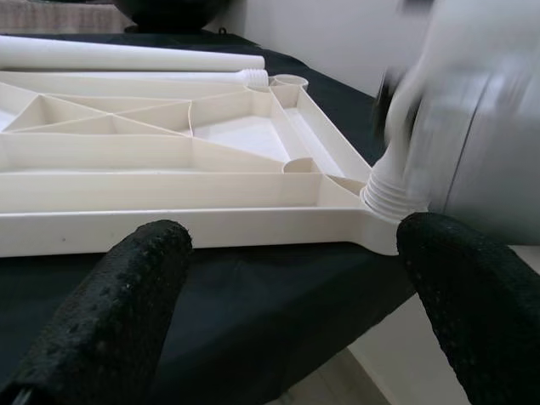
Query: Distance from camera to pixel x=167, y=39: does it exceed 2 m?
Options: No | Yes
Result: No
Query: When you look at this photo, can you tell me which of the two, pixel x=250, y=159 or pixel x=354, y=276, is positioned farther away from the camera that took it?
Options: pixel x=354, y=276 | pixel x=250, y=159
Result: pixel x=250, y=159
Query: Is distance camera to pixel x=16, y=314 smaller than 0.09 m?
Options: Yes | No
Result: No
Query: Farther one, pixel x=81, y=48 or pixel x=106, y=128?
Options: pixel x=81, y=48 | pixel x=106, y=128
Result: pixel x=81, y=48
Query: Depth reading at pixel x=454, y=232?
Options: 0.028 m | 0.079 m | 0.017 m | 0.047 m
Result: 0.079 m
Query: How distant is pixel x=167, y=39 from pixel x=81, y=48?
Options: 0.201 m | 0.802 m | 0.402 m
Result: 0.402 m
